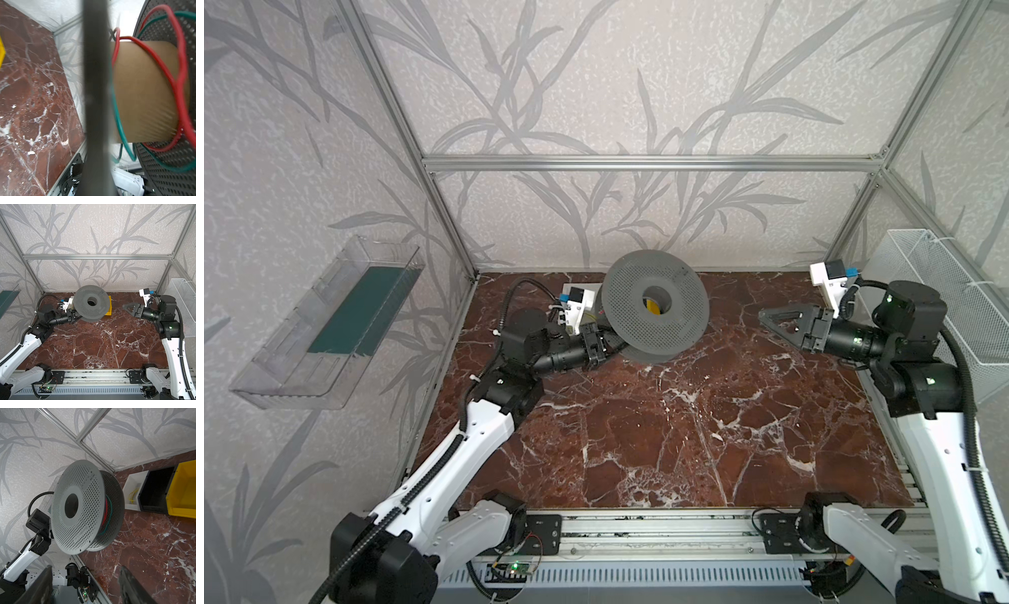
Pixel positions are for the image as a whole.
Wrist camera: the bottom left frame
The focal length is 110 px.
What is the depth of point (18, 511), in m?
0.755
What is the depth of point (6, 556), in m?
0.750
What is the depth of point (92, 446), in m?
0.860
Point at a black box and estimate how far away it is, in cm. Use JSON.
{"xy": [155, 496], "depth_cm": 52.4}
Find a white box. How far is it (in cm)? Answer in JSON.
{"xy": [131, 508], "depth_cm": 57.0}
